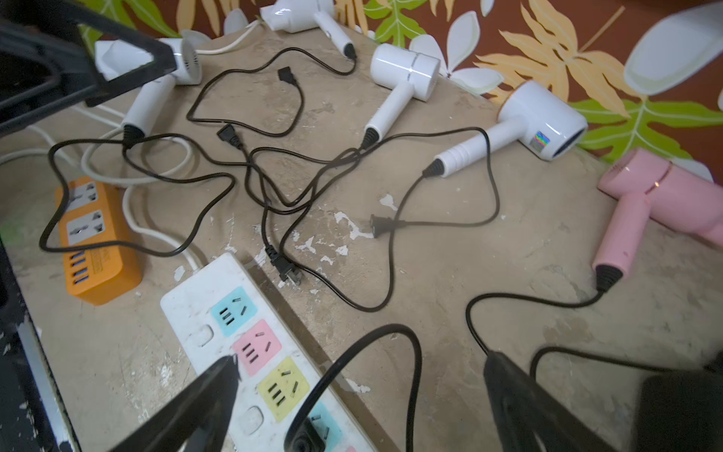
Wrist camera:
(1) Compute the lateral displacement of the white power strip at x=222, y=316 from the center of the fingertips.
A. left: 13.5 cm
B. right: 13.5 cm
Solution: A
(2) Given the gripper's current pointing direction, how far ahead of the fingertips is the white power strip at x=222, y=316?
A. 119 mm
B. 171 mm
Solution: A
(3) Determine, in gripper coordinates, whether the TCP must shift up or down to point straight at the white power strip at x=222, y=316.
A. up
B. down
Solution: B
